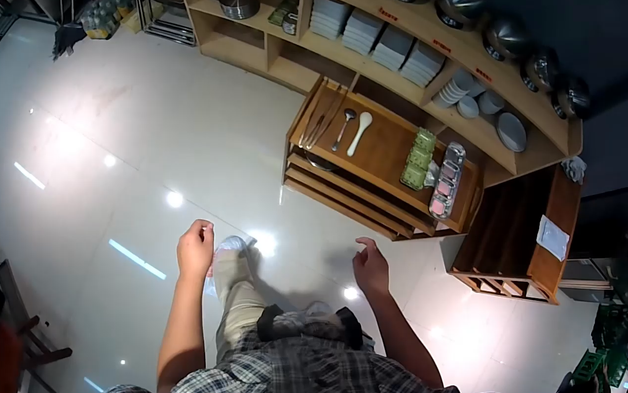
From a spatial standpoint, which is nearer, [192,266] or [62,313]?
[192,266]

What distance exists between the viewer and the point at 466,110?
122.4 centimetres

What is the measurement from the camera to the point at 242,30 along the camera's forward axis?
1.42 m

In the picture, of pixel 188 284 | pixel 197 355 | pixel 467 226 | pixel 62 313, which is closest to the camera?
pixel 197 355

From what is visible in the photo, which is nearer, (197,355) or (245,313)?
(197,355)

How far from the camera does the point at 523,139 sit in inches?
49.07

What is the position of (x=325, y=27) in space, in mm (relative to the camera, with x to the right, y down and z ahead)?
(61, -736, 1172)

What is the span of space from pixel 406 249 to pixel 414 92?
83.0cm

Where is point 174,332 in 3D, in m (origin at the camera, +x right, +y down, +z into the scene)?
(-0.224, 0.220, 0.418)

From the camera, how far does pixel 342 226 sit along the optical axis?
1.78m

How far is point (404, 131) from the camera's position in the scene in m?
0.93

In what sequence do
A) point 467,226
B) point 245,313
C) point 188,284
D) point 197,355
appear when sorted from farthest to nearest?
point 467,226, point 245,313, point 188,284, point 197,355

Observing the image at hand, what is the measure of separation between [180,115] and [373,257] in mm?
1464

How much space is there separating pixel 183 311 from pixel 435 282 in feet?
4.84

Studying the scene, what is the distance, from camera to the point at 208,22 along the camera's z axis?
4.544ft

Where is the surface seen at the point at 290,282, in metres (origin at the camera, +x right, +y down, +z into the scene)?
(-0.124, 0.457, 1.565)

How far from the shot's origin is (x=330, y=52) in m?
1.24

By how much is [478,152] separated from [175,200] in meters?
1.70

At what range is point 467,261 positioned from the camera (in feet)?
5.13

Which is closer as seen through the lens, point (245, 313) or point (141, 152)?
point (245, 313)

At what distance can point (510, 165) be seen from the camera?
51.06 inches

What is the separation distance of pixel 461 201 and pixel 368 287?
0.57 metres

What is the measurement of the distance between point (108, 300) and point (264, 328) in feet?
7.35
